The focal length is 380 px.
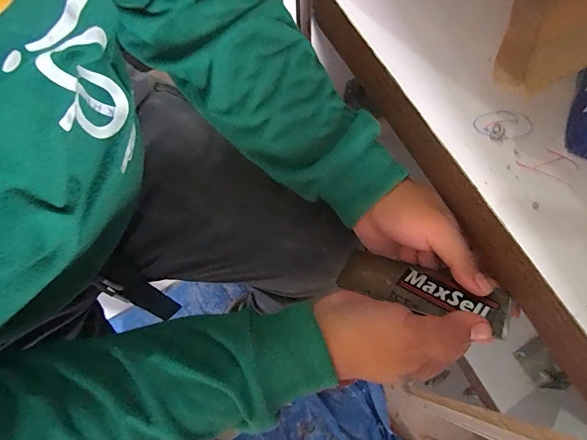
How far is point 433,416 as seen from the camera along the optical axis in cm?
83.4

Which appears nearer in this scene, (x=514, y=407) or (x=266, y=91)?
(x=266, y=91)

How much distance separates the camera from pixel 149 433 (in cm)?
23.5

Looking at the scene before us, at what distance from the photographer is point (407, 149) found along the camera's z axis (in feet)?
1.045

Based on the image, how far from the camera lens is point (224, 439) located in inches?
33.33

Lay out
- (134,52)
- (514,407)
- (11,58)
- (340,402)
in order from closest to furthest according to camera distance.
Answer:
(11,58) → (134,52) → (514,407) → (340,402)

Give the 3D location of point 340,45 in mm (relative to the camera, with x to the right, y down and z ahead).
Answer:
(43, -155, 339)

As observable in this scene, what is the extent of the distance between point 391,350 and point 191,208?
10.28 inches

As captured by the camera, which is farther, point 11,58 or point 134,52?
point 134,52

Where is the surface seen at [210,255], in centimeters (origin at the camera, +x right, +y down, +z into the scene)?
(-9.2, 4.0, 44.3)

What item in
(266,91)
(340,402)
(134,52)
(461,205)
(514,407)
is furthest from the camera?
(340,402)

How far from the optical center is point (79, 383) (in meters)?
0.242

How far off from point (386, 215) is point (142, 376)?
0.201 metres

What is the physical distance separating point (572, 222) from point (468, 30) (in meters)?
0.173

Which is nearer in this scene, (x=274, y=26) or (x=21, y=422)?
(x=21, y=422)

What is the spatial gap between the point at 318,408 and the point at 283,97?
74.9 cm

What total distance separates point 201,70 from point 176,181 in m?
0.125

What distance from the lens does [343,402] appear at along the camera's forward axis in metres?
0.843

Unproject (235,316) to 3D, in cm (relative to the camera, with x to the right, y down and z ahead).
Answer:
(-3.9, 6.7, 27.3)

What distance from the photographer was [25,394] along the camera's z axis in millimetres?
235

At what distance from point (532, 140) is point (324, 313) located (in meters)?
0.197

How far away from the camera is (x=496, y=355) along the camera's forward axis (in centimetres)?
41.6

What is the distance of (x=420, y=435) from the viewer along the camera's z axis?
0.826 m
